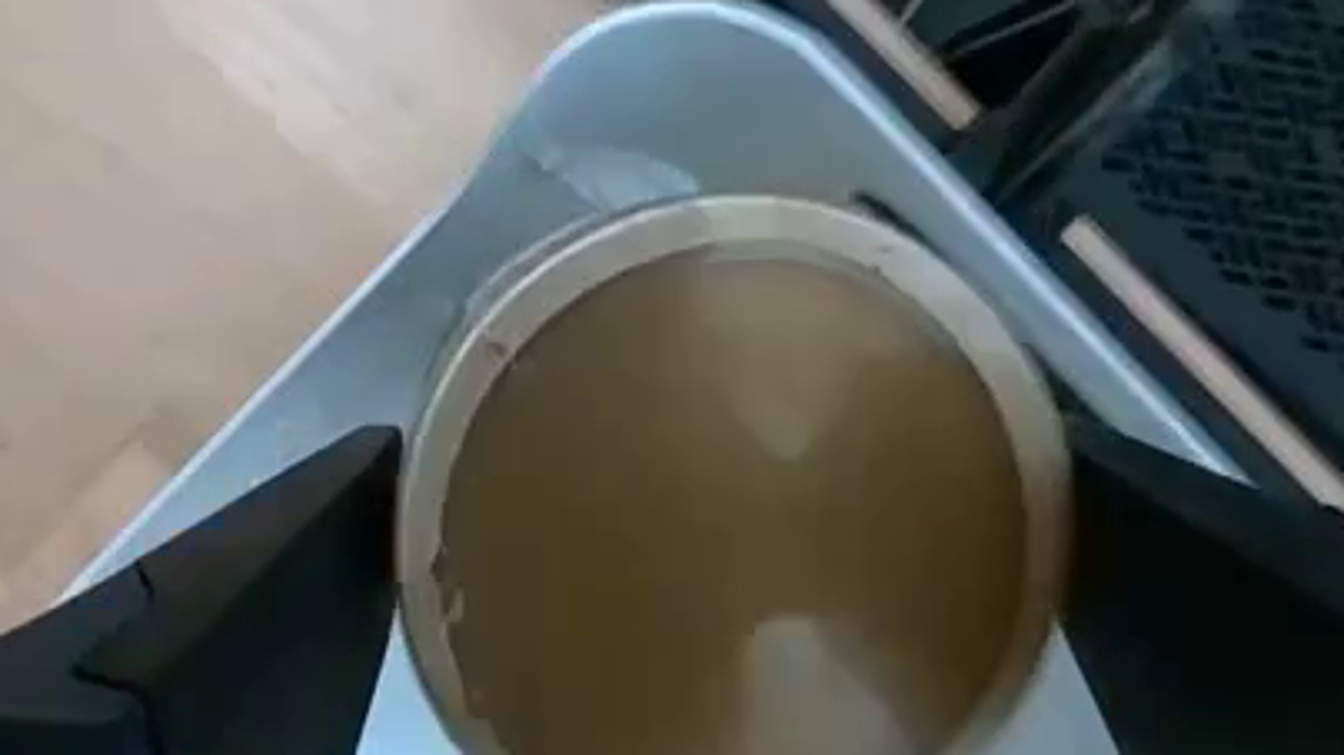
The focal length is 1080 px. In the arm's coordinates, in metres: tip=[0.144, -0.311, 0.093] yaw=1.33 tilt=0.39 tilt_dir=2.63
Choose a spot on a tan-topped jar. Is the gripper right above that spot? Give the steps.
Tan-topped jar: at (730, 523)
Where the gripper would land: (705, 466)
Error right in the picture ≈ 0.000 m
Error up in the picture ≈ -0.002 m
Picture right, in the arm's axes = (cos(yaw), sin(yaw)) = (cos(1.33), sin(1.33)) = (0.238, 0.971)
Picture up, in the arm's axes = (-sin(yaw), cos(yaw)) = (-0.971, 0.238)
Move = error right * picture right + error up * picture up = 0.000 * (0.238, 0.971) + (-0.002) * (-0.971, 0.238) = (0.002, 0.000) m
Goal = tip + move = (0.144, -0.311) + (0.002, 0.000) = (0.146, -0.311) m
Length of the move = sqrt(0.002^2 + 0.000^2) = 0.002 m
Lined up (within 0.02 m)? 0.002 < 0.02, so yes
